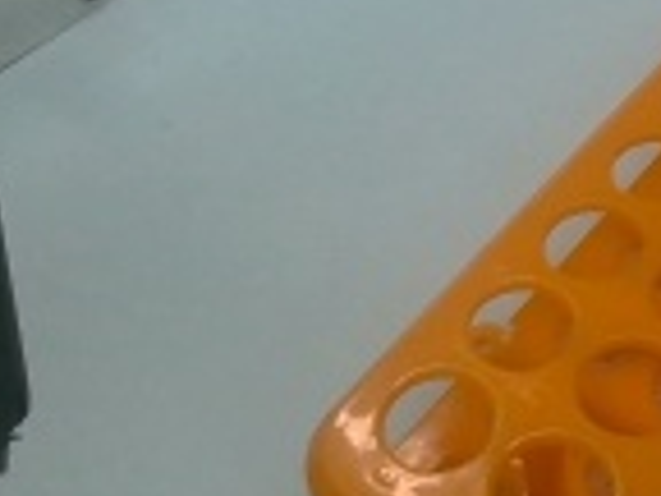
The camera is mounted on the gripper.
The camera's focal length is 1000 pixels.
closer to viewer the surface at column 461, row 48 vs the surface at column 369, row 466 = the surface at column 369, row 466
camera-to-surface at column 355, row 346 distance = 0.24 meters
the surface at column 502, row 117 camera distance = 0.28 meters
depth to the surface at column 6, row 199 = 0.31 meters
